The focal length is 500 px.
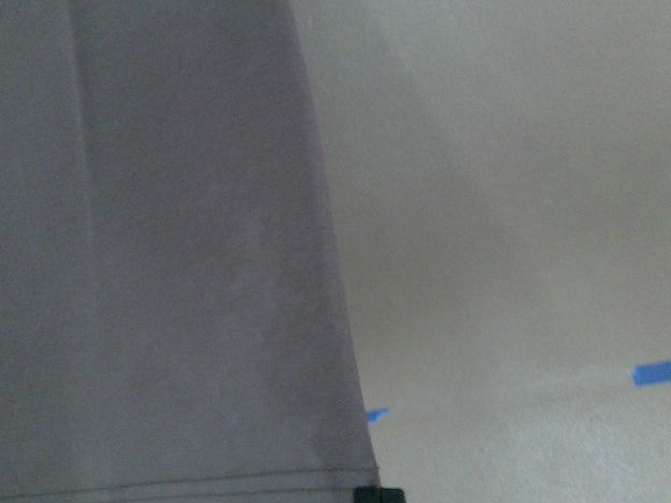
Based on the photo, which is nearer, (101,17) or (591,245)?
(591,245)

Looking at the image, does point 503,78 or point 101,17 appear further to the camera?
point 101,17

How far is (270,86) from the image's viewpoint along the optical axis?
0.24 metres

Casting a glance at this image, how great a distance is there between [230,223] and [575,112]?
0.564ft

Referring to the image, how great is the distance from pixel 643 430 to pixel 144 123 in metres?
0.29

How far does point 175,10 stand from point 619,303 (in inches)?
10.40

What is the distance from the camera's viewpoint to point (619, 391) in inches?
9.40

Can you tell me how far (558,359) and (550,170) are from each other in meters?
0.09

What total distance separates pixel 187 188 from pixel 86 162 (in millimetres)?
62

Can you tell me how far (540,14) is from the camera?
23.4 centimetres

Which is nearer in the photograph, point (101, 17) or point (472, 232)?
point (472, 232)

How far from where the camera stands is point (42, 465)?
0.799ft

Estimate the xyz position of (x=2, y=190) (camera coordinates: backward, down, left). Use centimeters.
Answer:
(-27.0, -3.3, 18.1)

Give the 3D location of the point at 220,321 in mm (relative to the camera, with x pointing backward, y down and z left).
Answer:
(-231, 33, 53)

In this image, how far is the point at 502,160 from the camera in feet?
0.79

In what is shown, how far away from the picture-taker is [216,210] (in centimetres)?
24.0

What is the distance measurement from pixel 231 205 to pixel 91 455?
0.14m

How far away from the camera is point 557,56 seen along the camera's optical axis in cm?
23.4

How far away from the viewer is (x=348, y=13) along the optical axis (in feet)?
0.80

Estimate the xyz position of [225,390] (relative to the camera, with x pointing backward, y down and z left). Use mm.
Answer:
(-225, 63, 50)

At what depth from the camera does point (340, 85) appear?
0.25m
